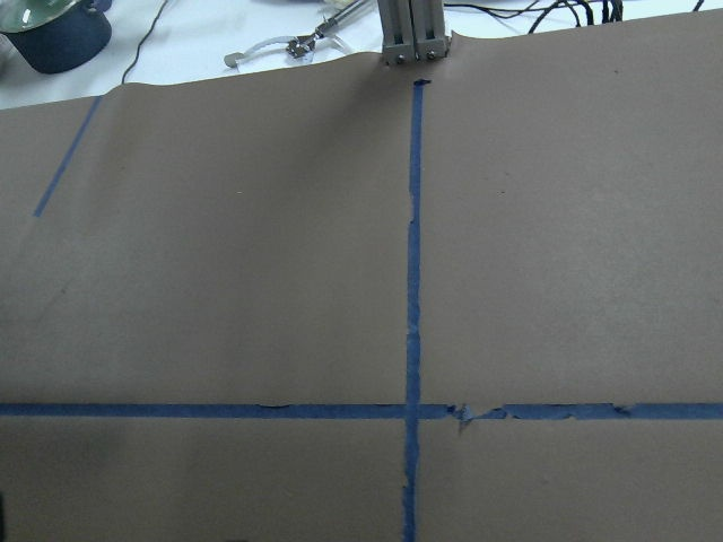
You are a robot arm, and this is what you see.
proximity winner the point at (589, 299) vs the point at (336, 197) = point at (589, 299)
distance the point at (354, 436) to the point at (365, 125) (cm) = 30.4
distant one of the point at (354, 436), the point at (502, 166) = point at (502, 166)
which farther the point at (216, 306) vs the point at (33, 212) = point at (33, 212)
